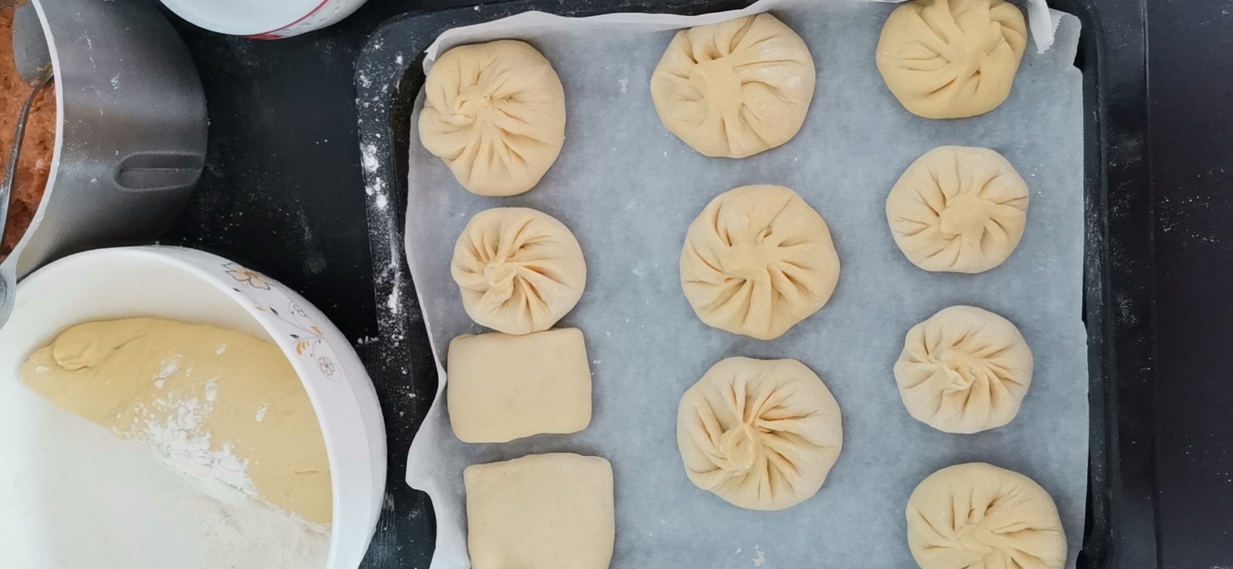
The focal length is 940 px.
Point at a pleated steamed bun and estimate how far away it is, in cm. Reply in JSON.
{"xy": [760, 432], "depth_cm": 48.3}
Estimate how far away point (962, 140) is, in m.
0.474
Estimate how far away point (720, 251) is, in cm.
47.3
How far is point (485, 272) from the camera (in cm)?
48.1
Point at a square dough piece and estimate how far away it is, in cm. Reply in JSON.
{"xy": [518, 385], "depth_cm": 50.0}
